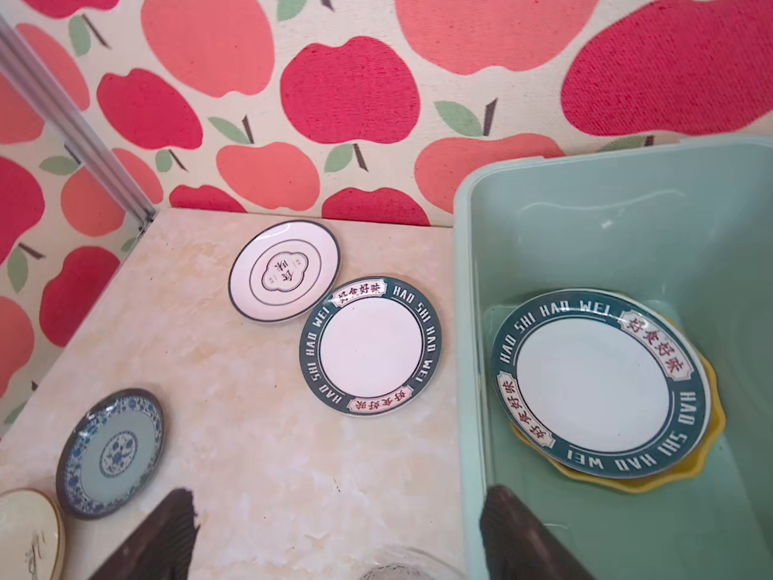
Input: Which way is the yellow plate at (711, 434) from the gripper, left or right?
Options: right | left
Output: right
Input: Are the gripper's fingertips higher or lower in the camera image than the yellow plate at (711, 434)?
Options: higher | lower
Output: lower
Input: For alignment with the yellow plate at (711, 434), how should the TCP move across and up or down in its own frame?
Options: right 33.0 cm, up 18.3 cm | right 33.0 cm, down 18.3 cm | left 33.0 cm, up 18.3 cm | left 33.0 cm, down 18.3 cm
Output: right 33.0 cm, down 18.3 cm
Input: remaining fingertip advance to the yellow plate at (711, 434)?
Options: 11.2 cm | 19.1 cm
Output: 19.1 cm
